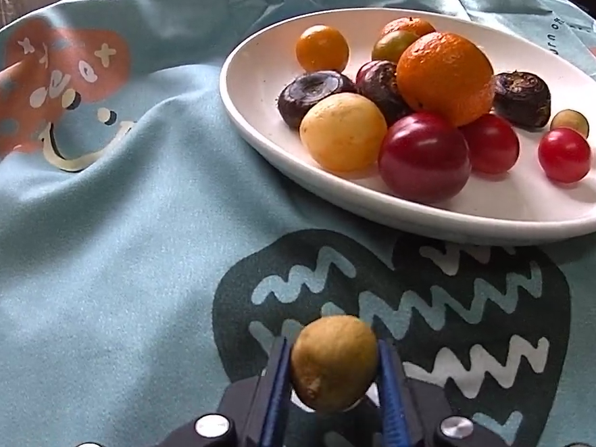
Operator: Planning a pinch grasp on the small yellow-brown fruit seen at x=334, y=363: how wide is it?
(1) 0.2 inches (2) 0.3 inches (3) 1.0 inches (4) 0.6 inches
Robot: 3
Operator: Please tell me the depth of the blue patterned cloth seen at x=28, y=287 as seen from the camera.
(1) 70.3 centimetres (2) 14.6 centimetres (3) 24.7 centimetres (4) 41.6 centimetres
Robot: 2
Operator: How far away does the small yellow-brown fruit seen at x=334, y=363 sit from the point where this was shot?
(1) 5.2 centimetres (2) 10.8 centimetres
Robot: 2
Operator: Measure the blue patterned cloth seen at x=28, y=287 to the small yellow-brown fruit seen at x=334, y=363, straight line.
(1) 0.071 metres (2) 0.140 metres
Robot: 2
